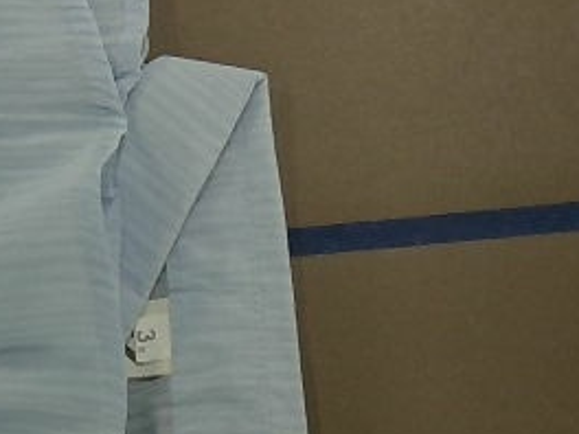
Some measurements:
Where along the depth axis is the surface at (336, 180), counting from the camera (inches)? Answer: 13.5 in
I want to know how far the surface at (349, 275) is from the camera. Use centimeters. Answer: 33.3 cm
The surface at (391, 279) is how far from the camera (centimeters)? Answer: 33.2 cm
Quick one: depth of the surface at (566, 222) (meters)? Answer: 0.340 m
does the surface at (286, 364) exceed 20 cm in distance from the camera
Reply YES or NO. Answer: YES
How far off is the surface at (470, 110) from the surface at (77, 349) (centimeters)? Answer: 15.3 cm
